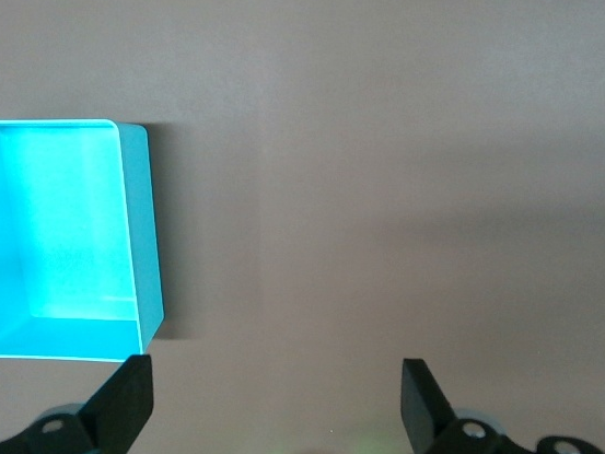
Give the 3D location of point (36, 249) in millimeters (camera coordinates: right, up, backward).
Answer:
(-412, -36, -654)

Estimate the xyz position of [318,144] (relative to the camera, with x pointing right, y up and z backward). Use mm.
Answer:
(23, 113, -583)

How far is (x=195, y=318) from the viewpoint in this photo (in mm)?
662

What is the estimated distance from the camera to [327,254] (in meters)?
0.621

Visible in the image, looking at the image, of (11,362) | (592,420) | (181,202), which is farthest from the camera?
(11,362)

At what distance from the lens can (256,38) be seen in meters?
0.555

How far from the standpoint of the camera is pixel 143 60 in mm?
571

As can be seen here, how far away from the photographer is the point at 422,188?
0.587 m

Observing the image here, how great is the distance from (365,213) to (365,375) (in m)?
0.260

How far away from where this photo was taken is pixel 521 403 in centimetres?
65.8

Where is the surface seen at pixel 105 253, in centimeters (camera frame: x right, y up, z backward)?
(-30.1, -4.0, -64.7)

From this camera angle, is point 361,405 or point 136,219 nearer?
point 136,219

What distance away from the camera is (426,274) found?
61.7cm

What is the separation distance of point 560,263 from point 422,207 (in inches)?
8.45

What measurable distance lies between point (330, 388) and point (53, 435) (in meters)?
0.616

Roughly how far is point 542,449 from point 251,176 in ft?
1.748

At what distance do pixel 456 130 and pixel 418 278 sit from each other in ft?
0.705

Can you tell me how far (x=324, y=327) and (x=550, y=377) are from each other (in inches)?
13.98

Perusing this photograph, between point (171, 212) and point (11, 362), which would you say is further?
point (11, 362)

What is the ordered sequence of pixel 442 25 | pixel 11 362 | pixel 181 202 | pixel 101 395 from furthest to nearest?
pixel 11 362, pixel 181 202, pixel 442 25, pixel 101 395

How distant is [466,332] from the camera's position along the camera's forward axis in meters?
0.635

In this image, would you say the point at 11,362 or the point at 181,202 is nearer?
the point at 181,202

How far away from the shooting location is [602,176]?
0.566 meters
